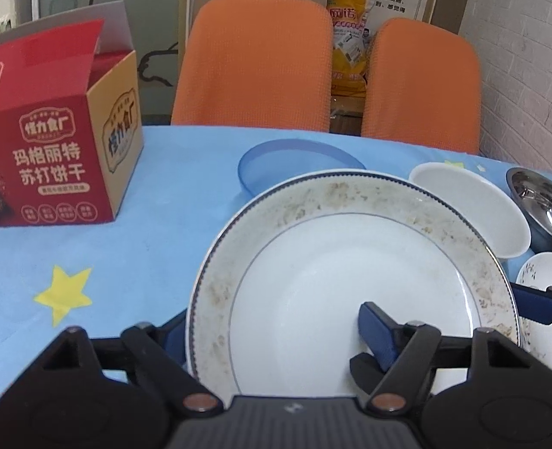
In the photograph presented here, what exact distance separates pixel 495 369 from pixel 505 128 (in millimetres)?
1056

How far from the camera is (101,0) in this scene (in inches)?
35.81

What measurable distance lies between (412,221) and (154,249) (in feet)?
0.570

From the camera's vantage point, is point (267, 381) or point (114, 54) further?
point (114, 54)

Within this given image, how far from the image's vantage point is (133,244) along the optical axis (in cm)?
22.1

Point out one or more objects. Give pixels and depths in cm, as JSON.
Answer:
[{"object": "table", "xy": [71, 272], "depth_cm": 19.5}, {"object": "blue plastic bowl", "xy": [273, 160], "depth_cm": 26.6}, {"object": "red cracker box", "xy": [36, 160], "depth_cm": 18.2}, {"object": "large white plate", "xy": [355, 272], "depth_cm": 16.6}]

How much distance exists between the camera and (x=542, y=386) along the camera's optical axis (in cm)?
4.9

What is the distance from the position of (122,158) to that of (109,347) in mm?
201

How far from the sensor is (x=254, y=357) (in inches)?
5.37

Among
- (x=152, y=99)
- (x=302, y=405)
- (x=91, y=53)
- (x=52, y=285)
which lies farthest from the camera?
(x=152, y=99)

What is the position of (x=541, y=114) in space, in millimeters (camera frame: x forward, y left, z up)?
(634, -739, 318)

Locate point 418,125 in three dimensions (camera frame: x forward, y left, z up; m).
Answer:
(0.780, -0.382, 0.271)

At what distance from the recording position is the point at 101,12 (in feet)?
0.631

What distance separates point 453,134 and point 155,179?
825 millimetres

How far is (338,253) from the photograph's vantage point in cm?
17.0

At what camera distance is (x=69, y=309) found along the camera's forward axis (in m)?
0.174

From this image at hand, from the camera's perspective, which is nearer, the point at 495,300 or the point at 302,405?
the point at 302,405

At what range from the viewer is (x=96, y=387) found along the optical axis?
5.9 centimetres
